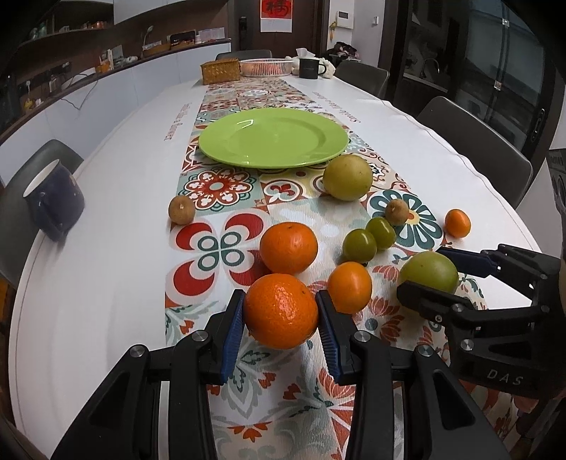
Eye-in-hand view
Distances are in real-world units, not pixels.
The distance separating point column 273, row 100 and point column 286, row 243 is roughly 48.1 cm.
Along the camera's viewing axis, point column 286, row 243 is 14.5 cm out.
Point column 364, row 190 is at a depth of 19.7 cm.
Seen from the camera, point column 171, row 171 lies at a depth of 26.2 cm.
